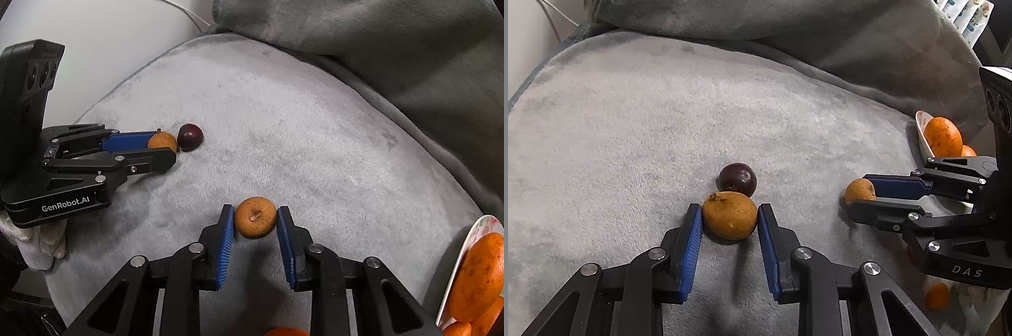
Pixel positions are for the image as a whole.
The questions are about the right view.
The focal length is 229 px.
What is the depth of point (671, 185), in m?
0.131
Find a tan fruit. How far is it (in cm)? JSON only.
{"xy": [729, 216], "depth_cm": 10.9}
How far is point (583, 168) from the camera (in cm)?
11.9
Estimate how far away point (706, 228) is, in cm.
12.1
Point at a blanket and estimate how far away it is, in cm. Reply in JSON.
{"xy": [604, 135], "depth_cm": 13.7}
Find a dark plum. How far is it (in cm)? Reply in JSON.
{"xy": [737, 179], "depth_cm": 13.2}
